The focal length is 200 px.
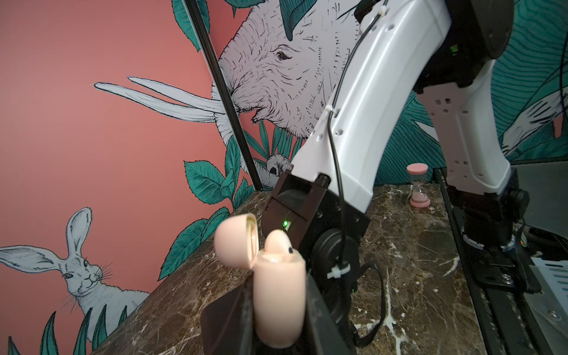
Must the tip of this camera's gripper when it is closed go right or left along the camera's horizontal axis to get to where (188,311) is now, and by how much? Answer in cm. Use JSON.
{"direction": "left", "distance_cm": 21.1}

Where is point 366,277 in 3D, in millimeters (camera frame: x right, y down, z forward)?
(179, 200, 400)

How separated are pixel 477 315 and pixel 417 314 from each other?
0.078 m

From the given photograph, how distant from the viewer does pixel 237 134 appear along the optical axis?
94.9 cm

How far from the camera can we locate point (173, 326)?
0.448 meters

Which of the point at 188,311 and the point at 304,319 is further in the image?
the point at 188,311

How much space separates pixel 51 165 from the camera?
46.8 centimetres

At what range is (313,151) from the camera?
17.6 cm

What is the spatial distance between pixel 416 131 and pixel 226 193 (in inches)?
29.18

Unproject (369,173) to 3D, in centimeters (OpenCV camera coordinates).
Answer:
(7.1, 0.2, 15.5)

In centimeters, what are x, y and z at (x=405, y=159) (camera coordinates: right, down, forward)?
(42.6, -3.7, 66.9)

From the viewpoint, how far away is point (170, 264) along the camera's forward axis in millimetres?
662

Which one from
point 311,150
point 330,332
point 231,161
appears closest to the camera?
point 330,332

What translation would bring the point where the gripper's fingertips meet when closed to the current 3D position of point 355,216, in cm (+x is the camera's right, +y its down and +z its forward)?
(5.8, -2.0, 5.3)

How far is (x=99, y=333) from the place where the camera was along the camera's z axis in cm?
50.1

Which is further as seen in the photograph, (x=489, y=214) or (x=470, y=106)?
(x=489, y=214)

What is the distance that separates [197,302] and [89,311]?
0.270 meters

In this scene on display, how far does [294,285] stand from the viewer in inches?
2.78

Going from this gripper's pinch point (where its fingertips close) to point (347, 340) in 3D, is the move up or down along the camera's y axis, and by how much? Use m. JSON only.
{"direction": "down", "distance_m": 0.084}

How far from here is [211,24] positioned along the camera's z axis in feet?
2.627

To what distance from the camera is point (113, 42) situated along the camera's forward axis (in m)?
0.589

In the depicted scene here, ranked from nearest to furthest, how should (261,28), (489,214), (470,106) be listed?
(470,106)
(489,214)
(261,28)

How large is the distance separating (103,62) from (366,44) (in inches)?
28.26

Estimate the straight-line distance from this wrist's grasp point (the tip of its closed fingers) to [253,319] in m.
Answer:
0.020

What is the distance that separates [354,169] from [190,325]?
497 mm

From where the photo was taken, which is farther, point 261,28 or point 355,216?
point 261,28

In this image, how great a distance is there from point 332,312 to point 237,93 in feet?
2.869
